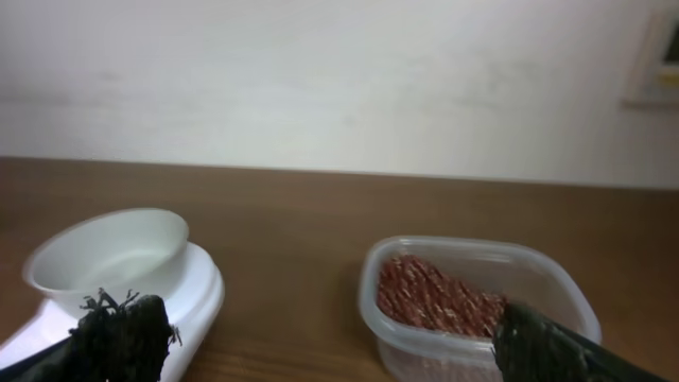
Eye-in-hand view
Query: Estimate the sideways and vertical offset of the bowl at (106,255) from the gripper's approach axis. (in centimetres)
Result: 23.1 cm left; 13.0 cm down.
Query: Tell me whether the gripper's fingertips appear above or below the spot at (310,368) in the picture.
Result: Above.
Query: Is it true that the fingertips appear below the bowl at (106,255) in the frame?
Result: Yes.
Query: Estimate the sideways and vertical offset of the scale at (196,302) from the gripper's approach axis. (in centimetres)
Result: 12.6 cm left; 14.7 cm down.
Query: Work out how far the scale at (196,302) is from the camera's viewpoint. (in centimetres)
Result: 30.6 cm.
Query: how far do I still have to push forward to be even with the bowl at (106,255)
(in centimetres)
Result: 21.0 cm.
